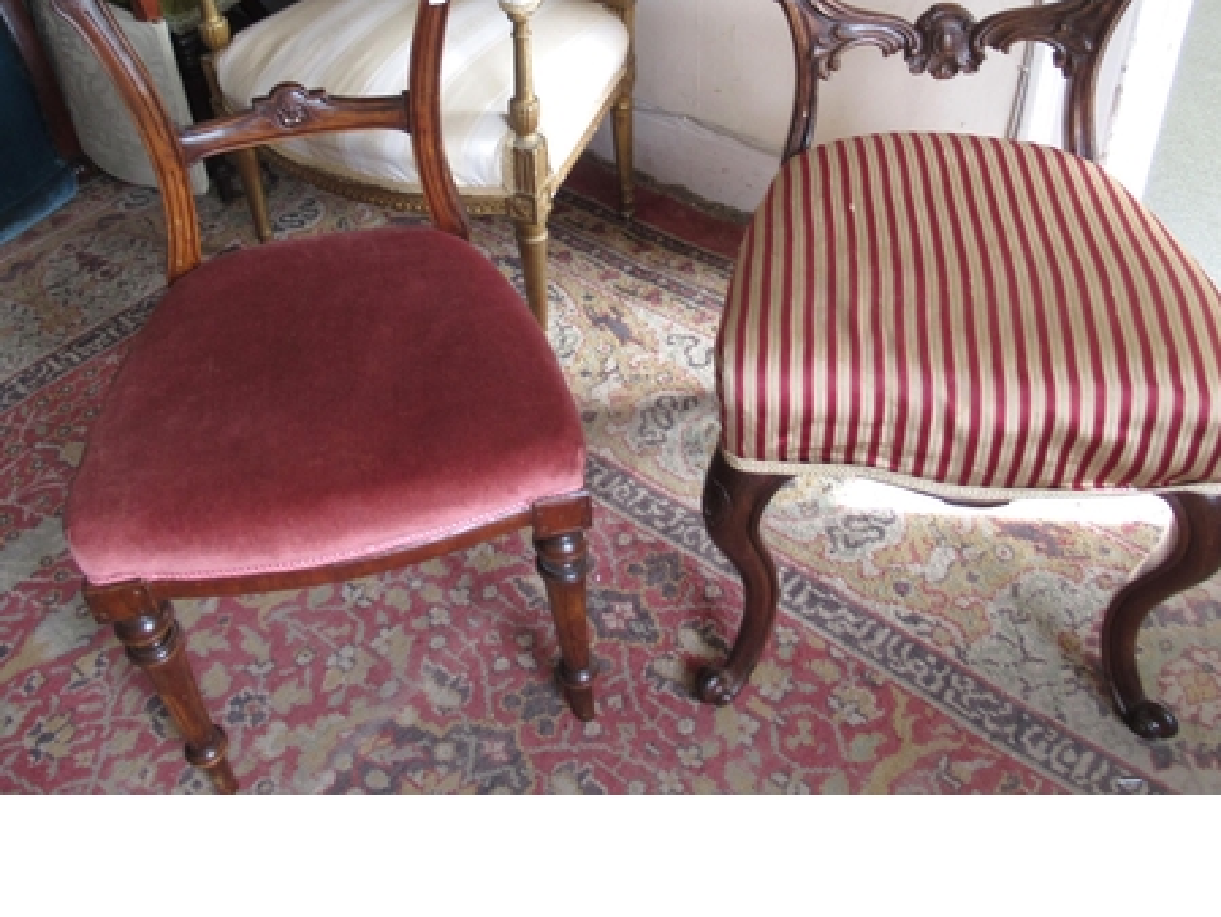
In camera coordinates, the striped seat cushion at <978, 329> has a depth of one hundred forty-four centimetres.
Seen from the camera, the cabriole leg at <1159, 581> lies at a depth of one hundred fifty-six centimetres.
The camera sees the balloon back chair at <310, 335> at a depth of one hundred fifty-five centimetres.
